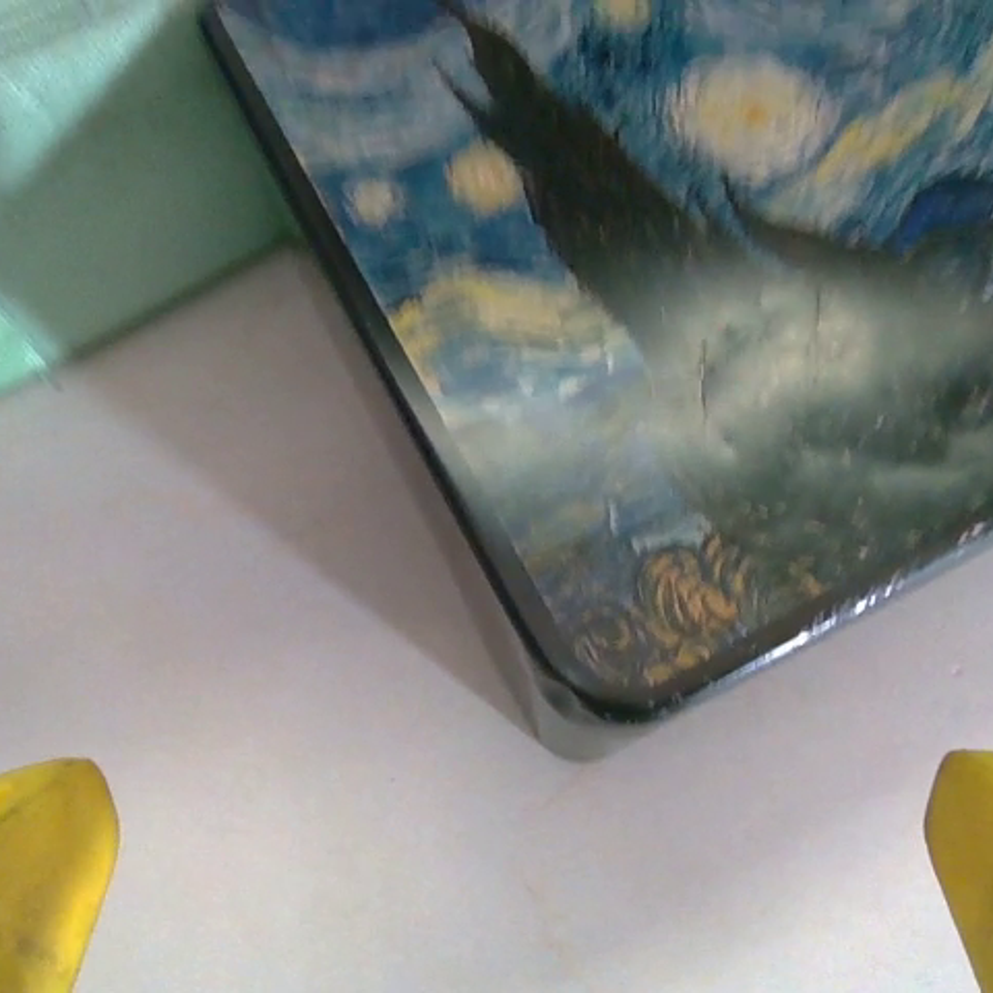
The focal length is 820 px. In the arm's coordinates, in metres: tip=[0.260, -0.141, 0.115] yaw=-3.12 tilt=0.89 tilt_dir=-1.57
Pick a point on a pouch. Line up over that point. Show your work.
Pouch: at (7, 230)
Where the gripper would land: (508, 836)
Gap right in the image ≈ -0.114 m
Gap up in the image ≈ 0.124 m
Image right, in the arm's axes = (cos(yaw), sin(yaw)) = (cos(-3.12), sin(-3.12)) = (-1.000, -0.022)
Image up, in the arm's axes = (-sin(yaw), cos(yaw)) = (0.022, -1.000)
Move = gap right · image right + gap up · image up = -0.114 · (-1.000, -0.022) + 0.124 · (0.022, -1.000) = (0.117, -0.121) m
New position = tip + move = (0.260, -0.141) + (0.117, -0.121) = (0.377, -0.262) m
Distance to move = √(0.117² + (-0.121)²) = 0.168 m
Already lined up (within 0.02 m)? 0.168 ≥ 0.02, so no
